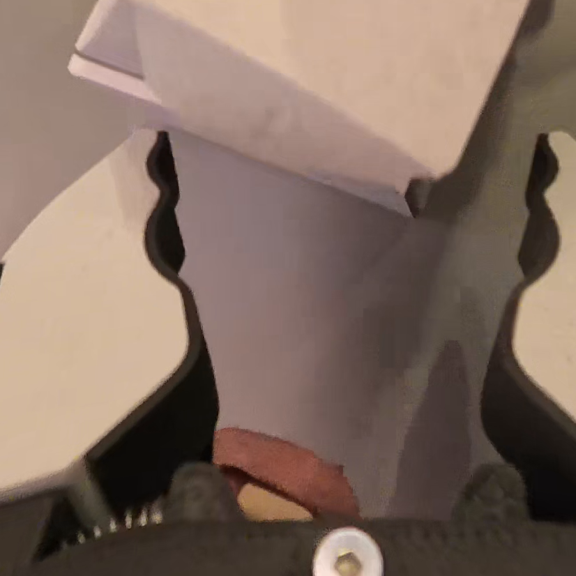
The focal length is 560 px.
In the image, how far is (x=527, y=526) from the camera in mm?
55

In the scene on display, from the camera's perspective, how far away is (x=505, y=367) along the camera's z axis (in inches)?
2.81

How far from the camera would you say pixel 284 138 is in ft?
0.30

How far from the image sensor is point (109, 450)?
7.0 centimetres

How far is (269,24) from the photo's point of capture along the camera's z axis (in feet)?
0.23

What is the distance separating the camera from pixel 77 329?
0.270 feet

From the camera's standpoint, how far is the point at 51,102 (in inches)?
8.75

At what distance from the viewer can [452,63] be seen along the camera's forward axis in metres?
0.08

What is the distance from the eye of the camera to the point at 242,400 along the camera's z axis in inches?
7.92
